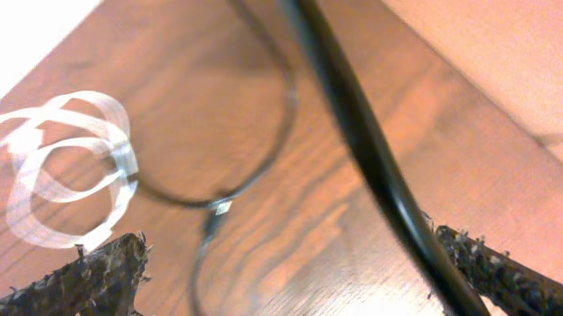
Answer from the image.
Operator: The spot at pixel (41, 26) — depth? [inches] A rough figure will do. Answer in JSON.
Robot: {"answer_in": 12}
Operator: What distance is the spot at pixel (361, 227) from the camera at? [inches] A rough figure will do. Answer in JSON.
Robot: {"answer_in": 10}
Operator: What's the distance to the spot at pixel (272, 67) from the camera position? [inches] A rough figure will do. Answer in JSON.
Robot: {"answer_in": 11}
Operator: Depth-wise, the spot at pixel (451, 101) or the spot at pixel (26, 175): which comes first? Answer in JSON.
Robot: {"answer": "spot at pixel (451, 101)"}
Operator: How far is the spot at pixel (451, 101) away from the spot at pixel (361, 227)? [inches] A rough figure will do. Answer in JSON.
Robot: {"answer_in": 6}
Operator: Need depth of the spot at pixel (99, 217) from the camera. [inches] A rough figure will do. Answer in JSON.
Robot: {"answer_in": 11}
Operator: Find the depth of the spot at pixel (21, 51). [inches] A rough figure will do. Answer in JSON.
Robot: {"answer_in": 12}
